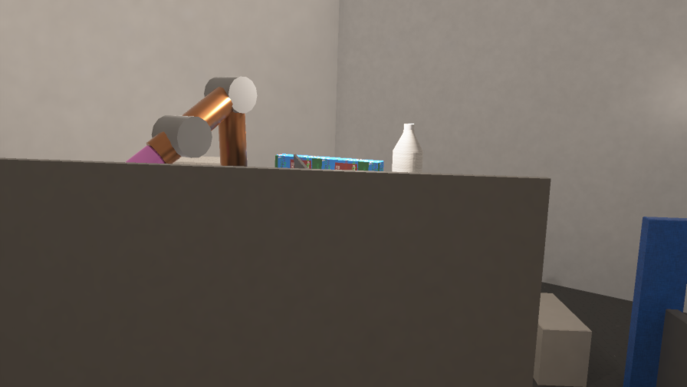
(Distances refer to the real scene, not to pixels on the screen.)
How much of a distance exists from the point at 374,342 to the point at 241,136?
2.358ft

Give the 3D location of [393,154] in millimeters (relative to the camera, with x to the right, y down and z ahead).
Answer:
(146, -113, 1661)

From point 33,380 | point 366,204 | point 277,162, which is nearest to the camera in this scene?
point 366,204

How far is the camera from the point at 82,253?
919 mm

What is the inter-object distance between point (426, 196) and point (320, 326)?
0.272m

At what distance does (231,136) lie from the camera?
1.436 metres

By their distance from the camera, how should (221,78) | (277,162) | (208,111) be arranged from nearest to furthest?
(208,111) → (221,78) → (277,162)

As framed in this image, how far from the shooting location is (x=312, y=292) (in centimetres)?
92.0

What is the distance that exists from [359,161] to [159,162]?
0.561m

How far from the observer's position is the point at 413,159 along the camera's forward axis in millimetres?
1632

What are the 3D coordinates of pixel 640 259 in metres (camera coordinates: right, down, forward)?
(1.333, 0.294, 2.563)

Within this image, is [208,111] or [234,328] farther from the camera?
[208,111]

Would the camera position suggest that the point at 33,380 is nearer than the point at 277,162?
Yes

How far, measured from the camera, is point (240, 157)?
4.775ft

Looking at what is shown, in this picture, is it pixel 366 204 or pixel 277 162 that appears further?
pixel 277 162

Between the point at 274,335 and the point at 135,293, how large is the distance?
23.7cm

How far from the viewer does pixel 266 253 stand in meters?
0.912

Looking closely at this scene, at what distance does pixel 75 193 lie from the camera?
2.967 feet

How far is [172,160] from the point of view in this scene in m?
1.245

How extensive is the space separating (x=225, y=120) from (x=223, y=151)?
79 mm

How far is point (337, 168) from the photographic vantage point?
63.11 inches

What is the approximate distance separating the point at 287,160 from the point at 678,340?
1931mm

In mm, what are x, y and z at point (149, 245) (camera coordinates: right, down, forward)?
(-311, 83, 914)
